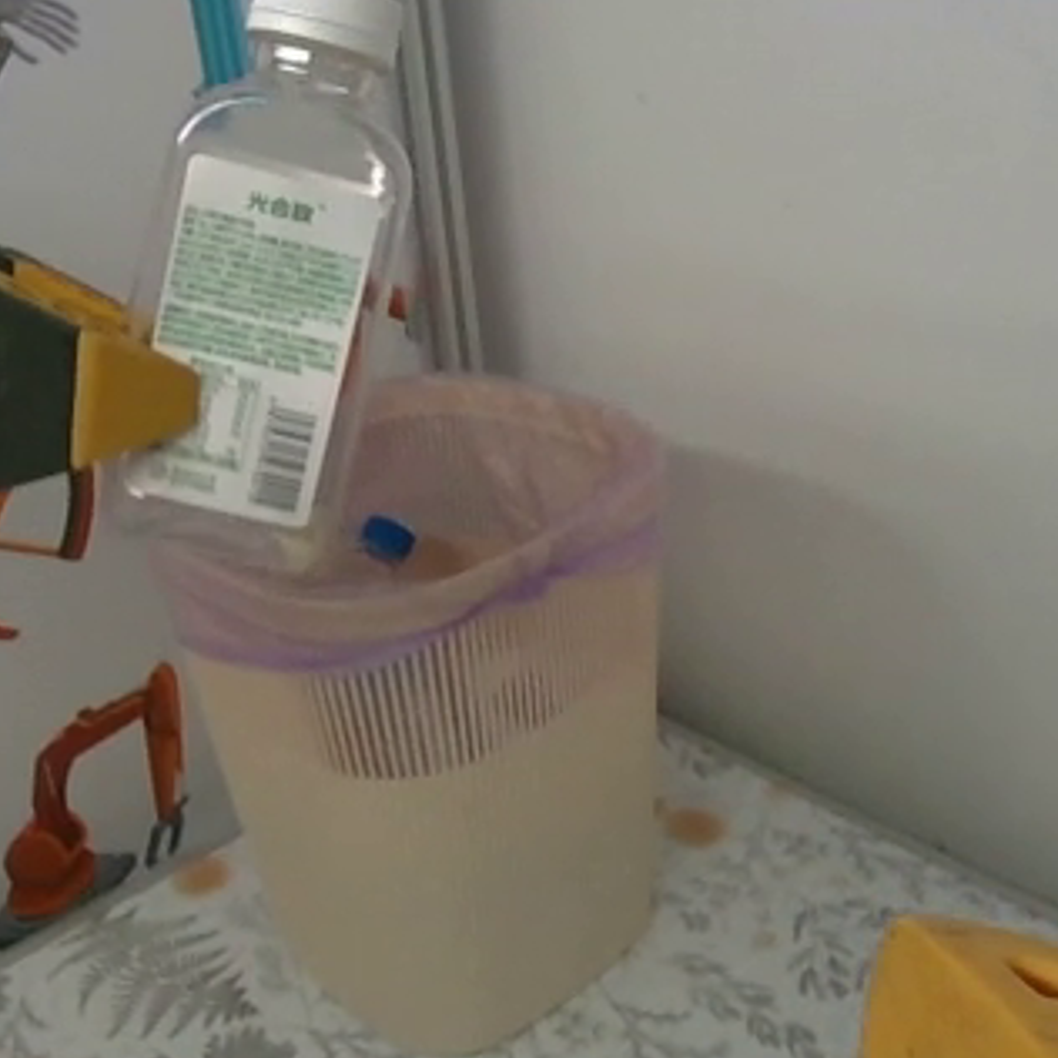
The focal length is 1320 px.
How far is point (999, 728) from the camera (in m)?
0.795
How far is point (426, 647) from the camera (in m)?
0.597
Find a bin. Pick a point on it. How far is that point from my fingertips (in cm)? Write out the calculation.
Where the fingertips would meet: at (400, 990), depth ≈ 9.4 cm
Bin: at (436, 744), depth ≈ 62.7 cm
Ahead = object depth - fingertip depth = 62.7 - 9.4 = 53.3 cm
Right of the fingertips ≈ 2.1 cm
Down from the fingertips ≈ 7.8 cm
Distance = √(ahead² + right² + down²) = √(53.3² + 2.1² + 7.8²) = 53.9 cm
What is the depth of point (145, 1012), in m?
0.785
